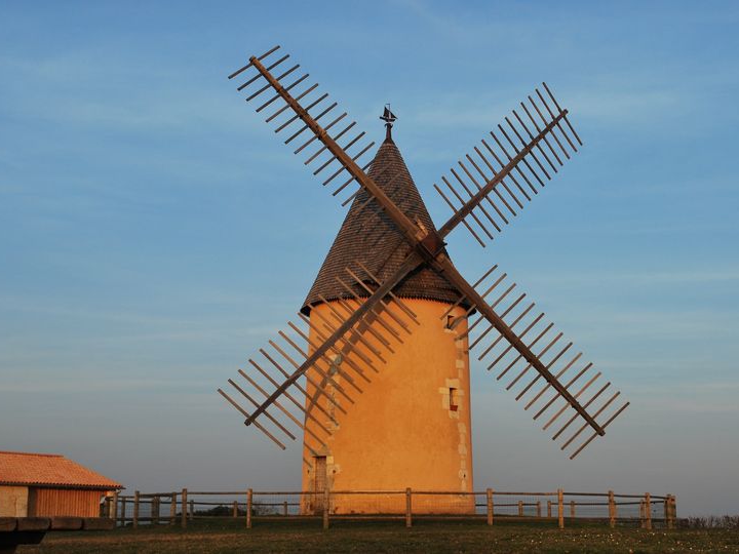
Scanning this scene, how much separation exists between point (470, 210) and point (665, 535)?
8.16m

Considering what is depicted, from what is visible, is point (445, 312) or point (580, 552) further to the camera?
point (445, 312)

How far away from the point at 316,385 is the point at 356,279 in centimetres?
299

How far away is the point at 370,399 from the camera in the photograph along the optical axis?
20972 mm

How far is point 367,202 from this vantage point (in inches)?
834

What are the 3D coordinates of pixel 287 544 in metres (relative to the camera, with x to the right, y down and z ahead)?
(-1.39, 4.55, 15.92)

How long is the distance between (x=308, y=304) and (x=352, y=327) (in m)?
2.33

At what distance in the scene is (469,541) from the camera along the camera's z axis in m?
16.0

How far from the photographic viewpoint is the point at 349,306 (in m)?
21.1

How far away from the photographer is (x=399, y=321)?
20210 millimetres

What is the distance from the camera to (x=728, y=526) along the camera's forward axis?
846 inches

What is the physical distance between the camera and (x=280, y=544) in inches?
629

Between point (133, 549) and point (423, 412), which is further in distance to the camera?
point (423, 412)

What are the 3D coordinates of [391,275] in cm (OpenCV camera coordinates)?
(49, -3, 2067)

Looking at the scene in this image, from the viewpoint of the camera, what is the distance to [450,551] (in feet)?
47.9

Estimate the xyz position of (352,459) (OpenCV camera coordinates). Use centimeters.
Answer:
(-38, 405, 2079)

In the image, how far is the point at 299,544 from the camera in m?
15.9

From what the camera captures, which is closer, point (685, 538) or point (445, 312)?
point (685, 538)

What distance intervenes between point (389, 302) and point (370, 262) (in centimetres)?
102

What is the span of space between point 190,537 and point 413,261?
749 centimetres

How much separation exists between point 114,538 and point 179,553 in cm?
404
